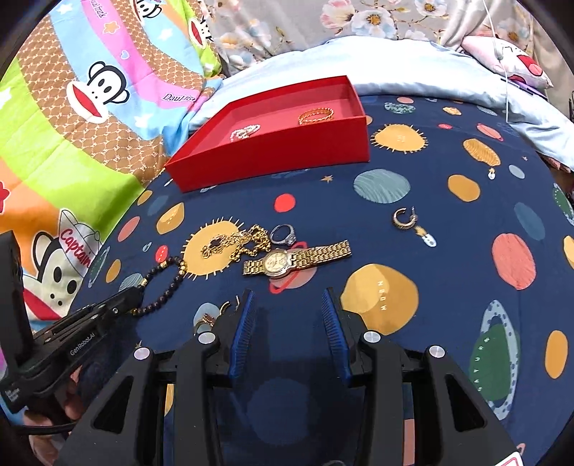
> Could you check which is nearer to the camera, the red box at (273,152) or the gold watch at (294,259)? Reply in plain English.
The gold watch, I think.
> What's nearer the camera in this picture, point (223,282) or point (294,171)? Reply in plain English.
The nearer one is point (223,282).
> Could you figure out which of point (355,337) and point (202,70) is farther away? Reply in plain English.
I'd go with point (202,70).
> From the camera, how far is point (449,346)? Reply in plain English.
Roughly 8.9 centimetres.
> How far would I have to move to get from the gold watch at (294,259) to the red box at (273,152) in a straight line? Reply in plain English.
Just about 11.6 centimetres.
> Let me know the depth of point (419,331). Reply in plain English.
The depth is 10.1 centimetres.
> Estimate how far point (419,331) lies from point (410,338) in the physical scene. Reply in plain English.
0.7 centimetres
